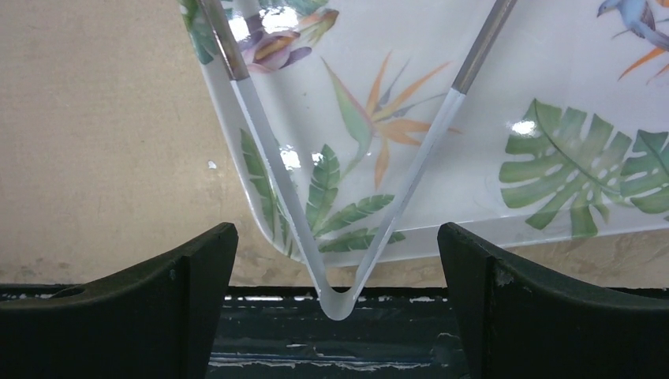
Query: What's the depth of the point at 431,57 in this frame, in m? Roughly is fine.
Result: 0.17 m
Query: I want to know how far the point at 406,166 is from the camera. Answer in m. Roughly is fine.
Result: 0.20 m
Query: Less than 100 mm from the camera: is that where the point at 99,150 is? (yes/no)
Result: no
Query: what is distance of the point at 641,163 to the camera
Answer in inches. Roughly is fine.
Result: 7 in
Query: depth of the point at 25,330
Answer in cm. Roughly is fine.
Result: 5 cm
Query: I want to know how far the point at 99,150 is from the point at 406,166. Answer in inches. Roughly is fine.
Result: 8 in
